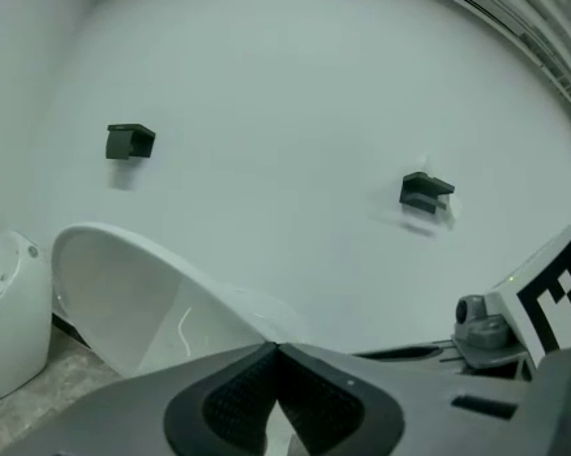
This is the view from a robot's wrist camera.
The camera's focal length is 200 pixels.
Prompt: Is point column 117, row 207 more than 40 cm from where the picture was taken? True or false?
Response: true

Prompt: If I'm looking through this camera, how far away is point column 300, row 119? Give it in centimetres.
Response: 67.2 cm

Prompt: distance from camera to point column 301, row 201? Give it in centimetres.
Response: 67.6 cm

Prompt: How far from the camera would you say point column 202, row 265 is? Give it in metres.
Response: 0.674 m

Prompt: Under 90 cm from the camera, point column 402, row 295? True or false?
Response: true

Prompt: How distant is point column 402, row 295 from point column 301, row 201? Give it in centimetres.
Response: 53.0 cm

